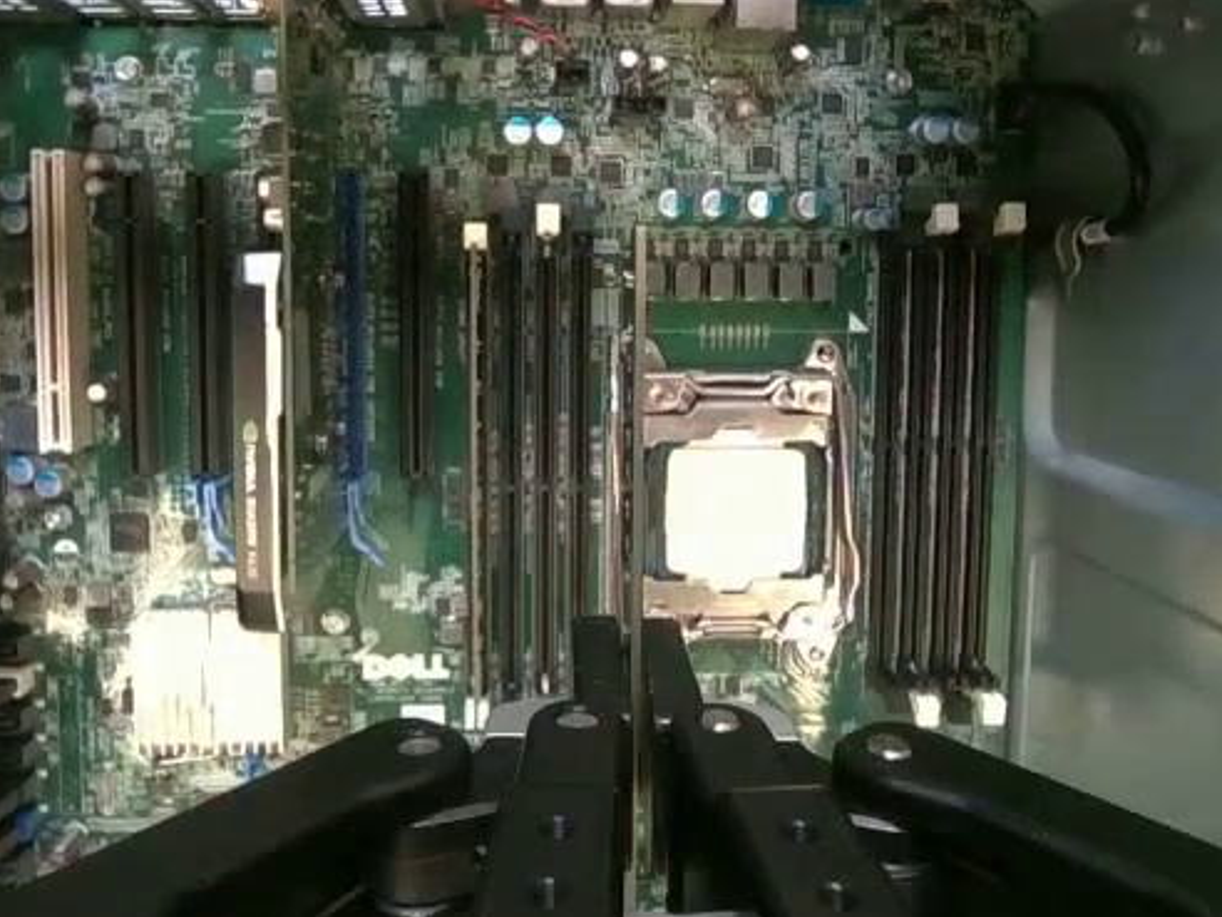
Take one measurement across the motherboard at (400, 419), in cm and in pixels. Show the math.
Actual size ≈ 30.7 cm
Endpoints: (1, 450), (1016, 372)
Size in pixels = sqrt((1016 - 1)^2 + (450 - 372)^2) = 1018 px
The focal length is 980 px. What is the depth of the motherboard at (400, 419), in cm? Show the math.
Depth = focal length * actual size / size in pixels = 980 * 30.7 / 1018 = 29.6 cm
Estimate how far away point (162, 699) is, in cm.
28.9
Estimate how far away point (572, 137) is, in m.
0.29
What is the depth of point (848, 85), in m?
0.29
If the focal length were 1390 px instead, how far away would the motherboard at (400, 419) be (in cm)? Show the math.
Depth = focal length * actual size / size in pixels = 1390 * 30.7 / 1018 = 41.9 cm
